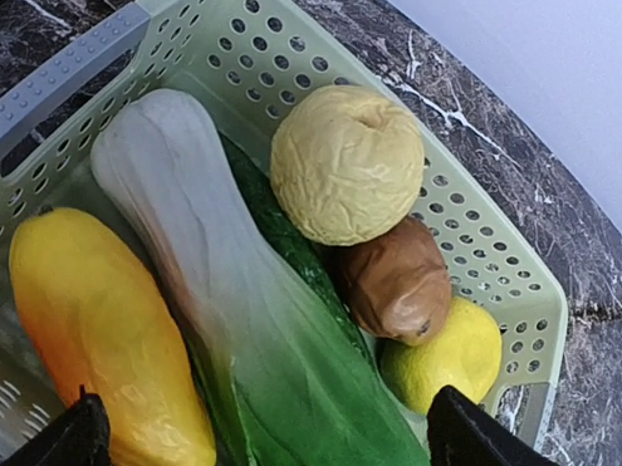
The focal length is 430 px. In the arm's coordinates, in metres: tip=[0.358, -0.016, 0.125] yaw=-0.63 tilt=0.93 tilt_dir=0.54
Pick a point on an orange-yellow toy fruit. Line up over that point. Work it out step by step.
Orange-yellow toy fruit: at (108, 325)
Going straight down, the gripper lands at: (202, 401)
Error right in the image ≈ -0.033 m
Error up in the image ≈ 0.023 m
Image right, in the arm's axes = (cos(yaw), sin(yaw)) = (cos(-0.63), sin(-0.63)) = (0.808, -0.589)
Image up, in the arm's axes = (-sin(yaw), cos(yaw)) = (0.589, 0.808)
Move = error right · image right + error up · image up = -0.033 · (0.808, -0.589) + 0.023 · (0.589, 0.808) = (-0.013, 0.038) m
New position = tip + move = (0.358, -0.016) + (-0.013, 0.038) = (0.345, 0.022) m
Distance to move = √((-0.013)² + 0.038²) = 0.040 m
Already lined up (within 0.02 m)? 0.040 ≥ 0.02, so no
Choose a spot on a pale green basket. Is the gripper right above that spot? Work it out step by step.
Pale green basket: at (58, 87)
Going straight down, the gripper lands at: (202, 401)
Error right in the image ≈ -0.062 m
Error up in the image ≈ 0.096 m
Image right, in the arm's axes = (cos(yaw), sin(yaw)) = (cos(-0.63), sin(-0.63)) = (0.808, -0.589)
Image up, in the arm's axes = (-sin(yaw), cos(yaw)) = (0.589, 0.808)
Move = error right · image right + error up · image up = -0.062 · (0.808, -0.589) + 0.096 · (0.589, 0.808) = (0.006, 0.114) m
New position = tip + move = (0.358, -0.016) + (0.006, 0.114) = (0.364, 0.098) m
Distance to move = √(0.006² + 0.114²) = 0.114 m
Lined up (within 0.02 m)? 0.114 ≥ 0.02, so no
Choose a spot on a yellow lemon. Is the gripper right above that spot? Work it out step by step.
Yellow lemon: at (447, 353)
Going straight down, the gripper lands at: (202, 401)
Error right in the image ≈ 0.139 m
Error up in the image ≈ 0.013 m
Image right, in the arm's axes = (cos(yaw), sin(yaw)) = (cos(-0.63), sin(-0.63)) = (0.808, -0.589)
Image up, in the arm's axes = (-sin(yaw), cos(yaw)) = (0.589, 0.808)
Move = error right · image right + error up · image up = 0.139 · (0.808, -0.589) + 0.013 · (0.589, 0.808) = (0.120, -0.071) m
New position = tip + move = (0.358, -0.016) + (0.120, -0.071) = (0.478, -0.087) m
Distance to move = √(0.120² + (-0.071)²) = 0.139 m
Lined up (within 0.02 m)? 0.139 ≥ 0.02, so no
